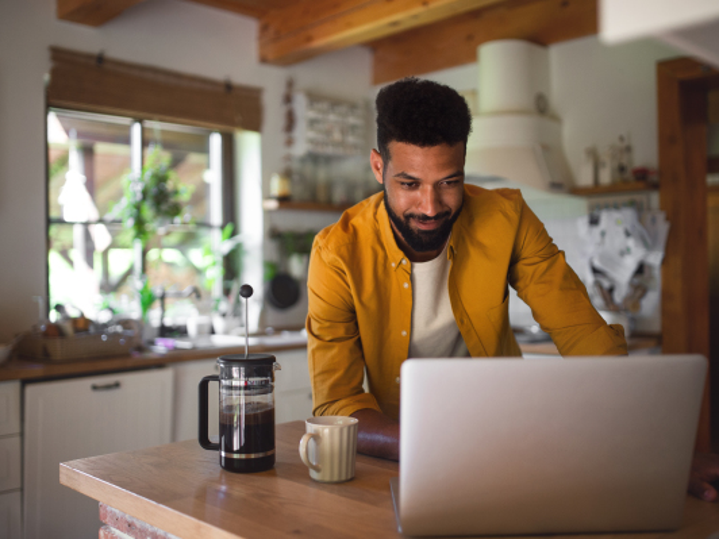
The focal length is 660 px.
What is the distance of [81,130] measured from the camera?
3551 millimetres

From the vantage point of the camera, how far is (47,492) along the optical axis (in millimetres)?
2585

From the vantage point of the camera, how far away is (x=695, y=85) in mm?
3507

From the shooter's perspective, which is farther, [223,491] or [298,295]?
[298,295]

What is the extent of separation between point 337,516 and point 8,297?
2726 mm

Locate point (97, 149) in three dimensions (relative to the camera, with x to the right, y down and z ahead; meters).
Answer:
(-1.41, -0.65, 3.62)

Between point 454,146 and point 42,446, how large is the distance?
207cm

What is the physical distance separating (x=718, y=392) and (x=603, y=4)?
6.37 m

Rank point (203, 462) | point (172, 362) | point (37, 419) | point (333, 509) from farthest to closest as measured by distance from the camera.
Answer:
point (172, 362)
point (37, 419)
point (203, 462)
point (333, 509)

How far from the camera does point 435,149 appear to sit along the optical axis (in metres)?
1.34

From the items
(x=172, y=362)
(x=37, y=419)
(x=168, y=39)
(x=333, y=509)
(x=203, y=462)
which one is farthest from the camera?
(x=168, y=39)

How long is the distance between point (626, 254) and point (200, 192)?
2.53m

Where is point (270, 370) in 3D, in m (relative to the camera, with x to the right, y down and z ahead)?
(-0.15, 0.18, 1.16)

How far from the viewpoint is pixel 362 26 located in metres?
3.51

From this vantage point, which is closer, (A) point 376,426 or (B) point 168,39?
(A) point 376,426

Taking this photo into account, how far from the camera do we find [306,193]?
14.6 ft

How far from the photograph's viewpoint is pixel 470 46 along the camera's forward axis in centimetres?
432

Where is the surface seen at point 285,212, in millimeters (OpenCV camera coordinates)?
(-475, -367, 4294)

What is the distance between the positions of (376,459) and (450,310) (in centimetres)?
47

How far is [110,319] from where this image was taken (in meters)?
3.29

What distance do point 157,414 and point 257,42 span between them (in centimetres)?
240

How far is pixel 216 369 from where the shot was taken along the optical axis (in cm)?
315

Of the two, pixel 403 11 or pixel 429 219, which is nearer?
pixel 429 219
